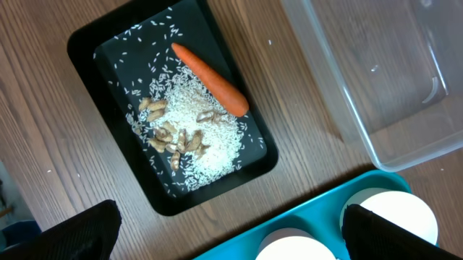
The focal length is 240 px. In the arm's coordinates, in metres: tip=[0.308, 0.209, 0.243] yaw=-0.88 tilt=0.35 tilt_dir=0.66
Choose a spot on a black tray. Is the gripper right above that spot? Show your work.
Black tray: at (257, 157)
Spot straight below the gripper: (230, 136)
Offset right in the image ~ 0.041 m
Offset up in the image ~ -0.033 m
Image right, in the arm's axes = (cos(yaw), sin(yaw)) = (cos(-0.88), sin(-0.88)) = (0.637, -0.771)
Image up, in the arm's axes = (-sin(yaw), cos(yaw)) = (0.771, 0.637)
Move = offset right * image right + offset up * image up = 0.041 * (0.637, -0.771) + (-0.033) * (0.771, 0.637) = (0.001, -0.053) m
New position = tip + move = (0.308, 0.209) + (0.001, -0.053) = (0.309, 0.156) m
Distance to move = sqrt(0.001**2 + (-0.053)**2) = 0.053 m
Lined up (within 0.02 m)? 0.053 >= 0.02, so no
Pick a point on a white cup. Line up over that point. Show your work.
White cup: at (290, 244)
Spot straight below the gripper: (230, 136)
Offset right in the image ~ 0.081 m
Offset up in the image ~ -0.140 m
Image right, in the arm's axes = (cos(yaw), sin(yaw)) = (cos(-0.88), sin(-0.88)) = (0.637, -0.771)
Image up, in the arm's axes = (-sin(yaw), cos(yaw)) = (0.771, 0.637)
Move = offset right * image right + offset up * image up = 0.081 * (0.637, -0.771) + (-0.140) * (0.771, 0.637) = (-0.056, -0.152) m
New position = tip + move = (0.308, 0.209) + (-0.056, -0.152) = (0.252, 0.057) m
Distance to move = sqrt((-0.056)**2 + (-0.152)**2) = 0.162 m
Already lined up (within 0.02 m)? 0.162 >= 0.02, so no
